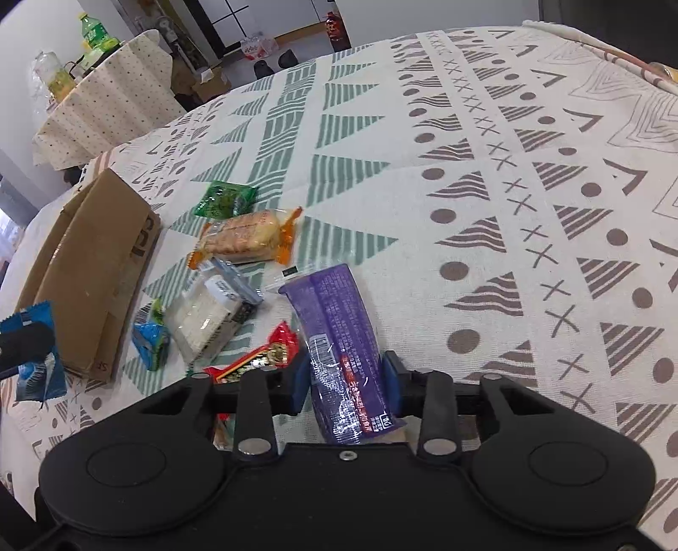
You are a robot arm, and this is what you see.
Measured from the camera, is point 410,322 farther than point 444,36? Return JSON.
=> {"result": false}
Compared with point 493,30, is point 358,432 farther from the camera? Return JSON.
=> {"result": false}
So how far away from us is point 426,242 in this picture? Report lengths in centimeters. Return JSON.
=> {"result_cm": 20.3}
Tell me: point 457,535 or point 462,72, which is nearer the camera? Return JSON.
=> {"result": "point 457,535"}
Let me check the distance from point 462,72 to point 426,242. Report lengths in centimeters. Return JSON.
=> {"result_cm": 25.6}
